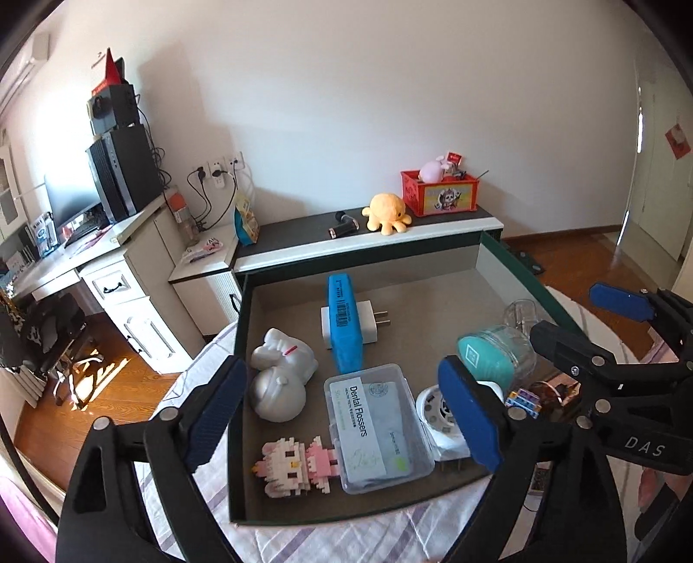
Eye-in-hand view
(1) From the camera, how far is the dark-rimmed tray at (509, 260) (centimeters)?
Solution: About 24.6 cm.
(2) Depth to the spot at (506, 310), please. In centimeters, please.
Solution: About 23.9 cm.
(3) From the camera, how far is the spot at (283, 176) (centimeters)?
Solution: About 115.5 cm.
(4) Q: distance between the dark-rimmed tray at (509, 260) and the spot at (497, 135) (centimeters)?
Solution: About 137.4 cm.
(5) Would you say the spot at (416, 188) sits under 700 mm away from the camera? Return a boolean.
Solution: False
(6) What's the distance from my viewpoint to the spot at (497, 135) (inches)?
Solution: About 44.1 in.
